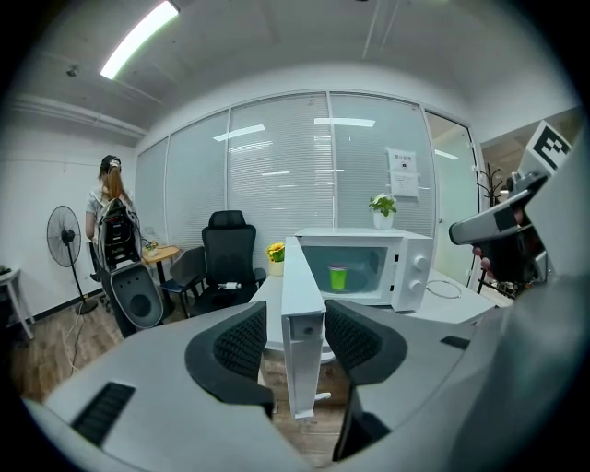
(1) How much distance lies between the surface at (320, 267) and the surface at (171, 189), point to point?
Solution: approx. 84.4 inches
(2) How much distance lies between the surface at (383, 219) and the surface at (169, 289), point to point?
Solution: approx. 77.5 inches
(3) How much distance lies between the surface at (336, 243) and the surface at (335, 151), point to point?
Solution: approx. 44.9 inches
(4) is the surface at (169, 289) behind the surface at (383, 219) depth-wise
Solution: yep
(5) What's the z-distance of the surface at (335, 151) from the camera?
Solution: approx. 46.7 inches
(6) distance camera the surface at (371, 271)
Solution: approx. 17.3 inches
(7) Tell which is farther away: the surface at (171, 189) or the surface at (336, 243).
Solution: the surface at (171, 189)
